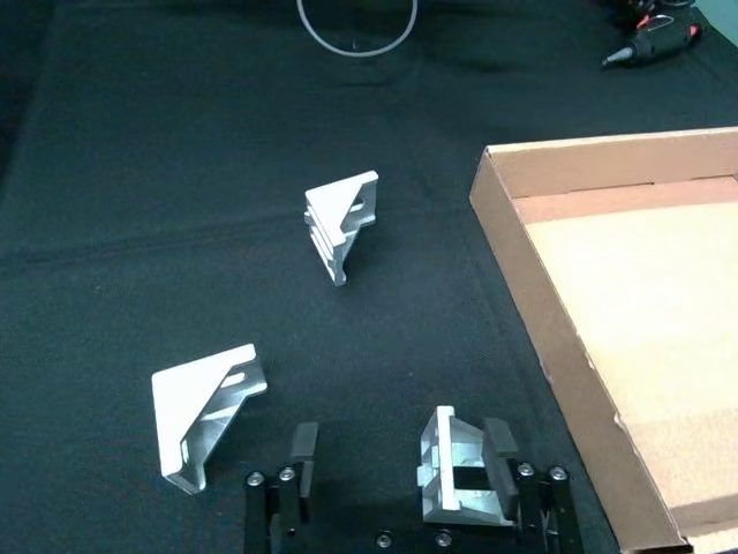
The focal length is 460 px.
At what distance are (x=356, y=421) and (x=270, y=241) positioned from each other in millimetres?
110

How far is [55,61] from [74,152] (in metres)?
0.105

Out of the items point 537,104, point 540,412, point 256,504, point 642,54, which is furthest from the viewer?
point 642,54

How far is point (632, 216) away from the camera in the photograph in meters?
0.286

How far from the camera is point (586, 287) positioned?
0.252 metres

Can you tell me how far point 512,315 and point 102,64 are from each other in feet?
1.108

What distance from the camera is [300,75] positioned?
0.342 metres

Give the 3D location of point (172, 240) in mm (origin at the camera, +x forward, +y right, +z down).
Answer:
(248, -107, -20)

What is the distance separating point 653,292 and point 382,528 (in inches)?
7.65

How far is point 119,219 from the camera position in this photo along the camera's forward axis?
9.98 inches

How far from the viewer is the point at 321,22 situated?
1.264 feet

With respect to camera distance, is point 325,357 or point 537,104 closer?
point 325,357

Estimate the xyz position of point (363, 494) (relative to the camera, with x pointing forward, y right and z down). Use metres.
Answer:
(0.185, -0.002, 0.089)

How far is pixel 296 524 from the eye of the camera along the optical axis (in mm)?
120

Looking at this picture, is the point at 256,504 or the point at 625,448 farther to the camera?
the point at 625,448

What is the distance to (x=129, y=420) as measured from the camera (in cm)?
19.4

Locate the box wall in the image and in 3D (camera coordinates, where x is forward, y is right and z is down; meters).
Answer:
[542,290], at (0.214, 0.082, 0.006)

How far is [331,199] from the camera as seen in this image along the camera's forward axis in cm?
22.7
